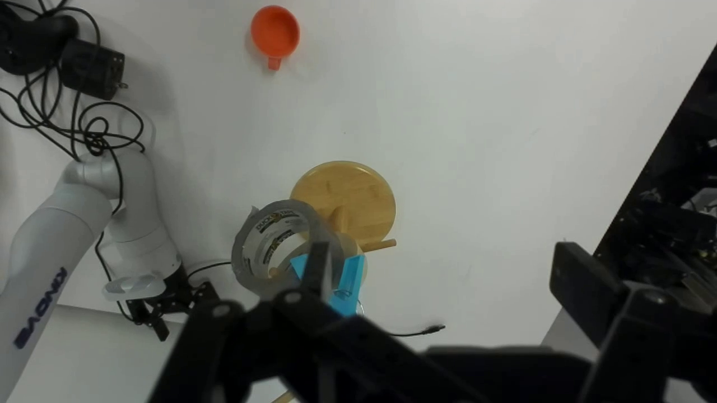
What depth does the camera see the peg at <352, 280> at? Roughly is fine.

Roughly 0.40 metres.

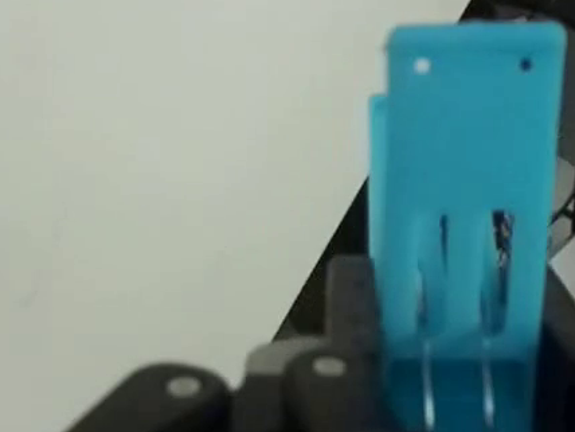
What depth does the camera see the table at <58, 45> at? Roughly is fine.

Roughly 0.50 metres.

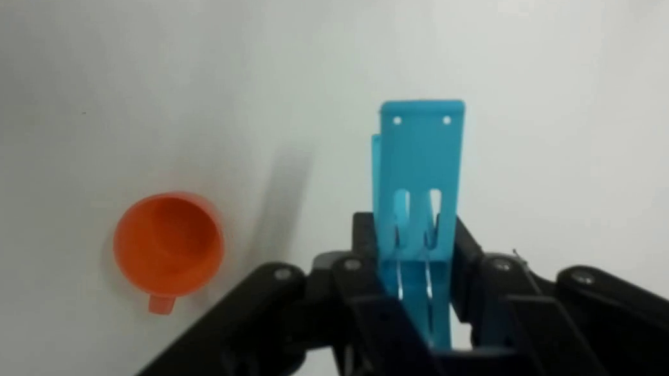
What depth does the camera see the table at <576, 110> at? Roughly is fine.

Roughly 0.30 metres.

